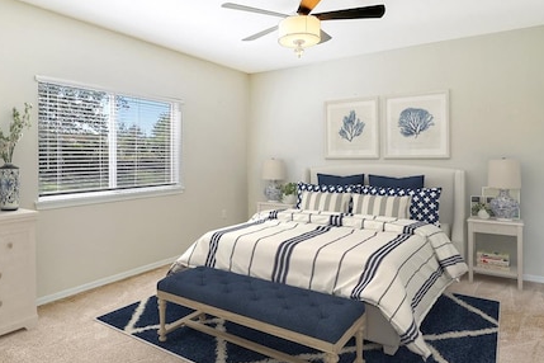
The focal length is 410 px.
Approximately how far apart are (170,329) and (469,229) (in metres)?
3.02

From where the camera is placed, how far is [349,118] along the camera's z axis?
519cm

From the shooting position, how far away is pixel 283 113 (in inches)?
226

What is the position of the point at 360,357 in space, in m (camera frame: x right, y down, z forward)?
(0.50, 1.01, 2.51)

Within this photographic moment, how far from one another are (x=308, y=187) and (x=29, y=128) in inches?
118

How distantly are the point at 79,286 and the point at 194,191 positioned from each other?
1813mm

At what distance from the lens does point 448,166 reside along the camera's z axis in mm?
4653

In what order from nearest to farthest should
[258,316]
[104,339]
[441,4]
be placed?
[258,316]
[104,339]
[441,4]

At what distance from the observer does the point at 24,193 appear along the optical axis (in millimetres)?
3286

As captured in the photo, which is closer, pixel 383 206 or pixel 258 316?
pixel 258 316

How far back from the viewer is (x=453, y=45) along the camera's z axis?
455 centimetres

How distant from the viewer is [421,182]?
4499 mm

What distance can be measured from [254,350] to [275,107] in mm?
3752

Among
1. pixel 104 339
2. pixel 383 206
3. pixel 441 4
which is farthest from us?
pixel 383 206

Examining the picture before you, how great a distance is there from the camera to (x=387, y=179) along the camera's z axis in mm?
4630

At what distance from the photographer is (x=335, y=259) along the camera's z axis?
2.82m

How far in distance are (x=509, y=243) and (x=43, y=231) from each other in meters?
4.52

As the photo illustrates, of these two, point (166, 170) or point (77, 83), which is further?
point (166, 170)

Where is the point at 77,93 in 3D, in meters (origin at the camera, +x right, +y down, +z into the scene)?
(-1.85, -0.84, 3.68)

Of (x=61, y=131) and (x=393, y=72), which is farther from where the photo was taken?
(x=393, y=72)

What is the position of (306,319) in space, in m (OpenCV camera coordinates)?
(0.17, 0.72, 2.25)

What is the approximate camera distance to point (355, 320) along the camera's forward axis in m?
2.41

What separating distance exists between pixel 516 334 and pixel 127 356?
8.84 feet
